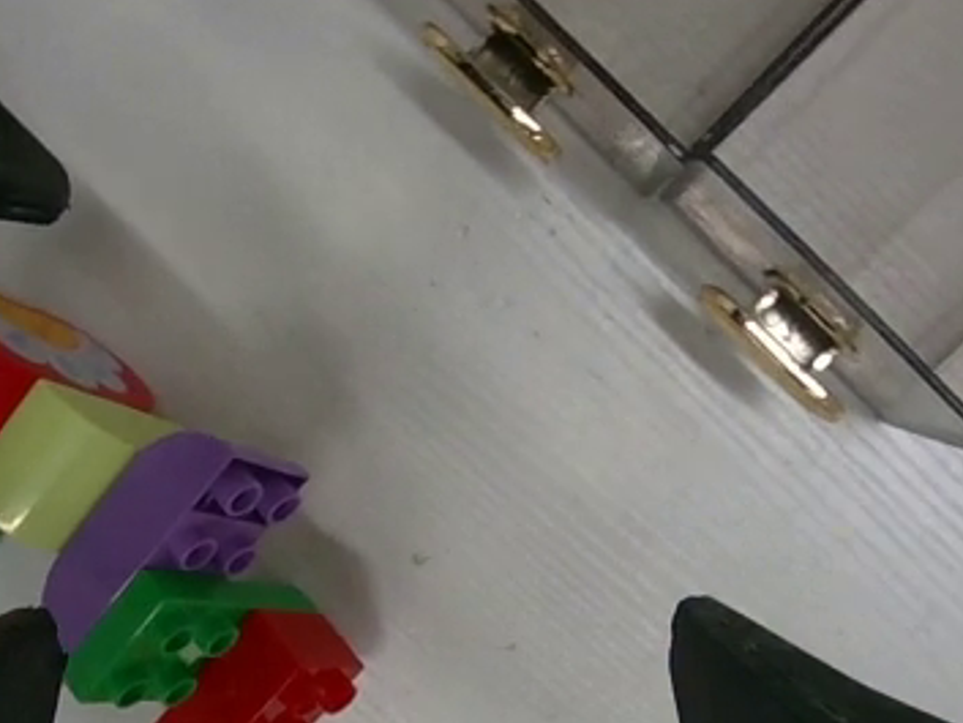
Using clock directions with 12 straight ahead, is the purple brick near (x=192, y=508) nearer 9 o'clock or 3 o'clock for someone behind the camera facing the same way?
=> 9 o'clock.
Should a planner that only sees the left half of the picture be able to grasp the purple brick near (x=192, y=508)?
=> Yes.
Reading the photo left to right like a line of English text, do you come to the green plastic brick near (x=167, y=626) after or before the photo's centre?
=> Before.
